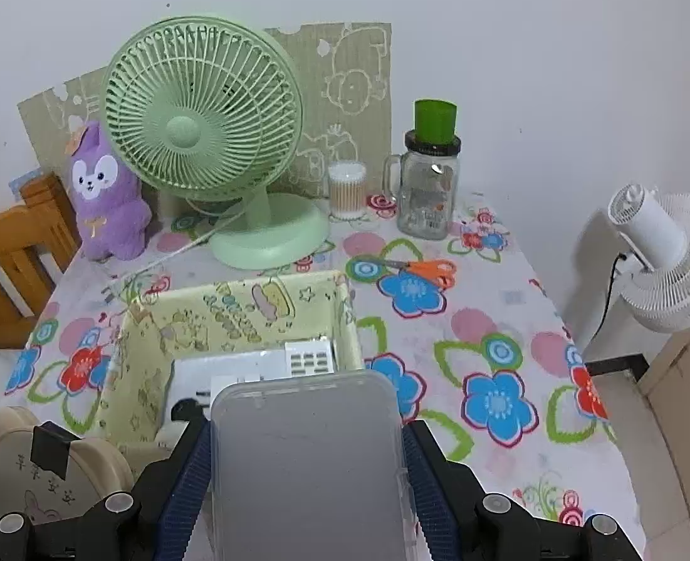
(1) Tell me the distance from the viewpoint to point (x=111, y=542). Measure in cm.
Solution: About 5.1 centimetres
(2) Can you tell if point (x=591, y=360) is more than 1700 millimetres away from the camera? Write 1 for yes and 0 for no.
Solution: 0
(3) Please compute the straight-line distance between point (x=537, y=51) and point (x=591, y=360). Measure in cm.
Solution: About 103.2 centimetres
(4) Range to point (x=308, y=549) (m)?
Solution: About 0.084 metres
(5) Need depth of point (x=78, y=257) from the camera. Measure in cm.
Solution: About 54.0 centimetres
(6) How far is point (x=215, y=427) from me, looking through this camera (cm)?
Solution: About 10.3 centimetres
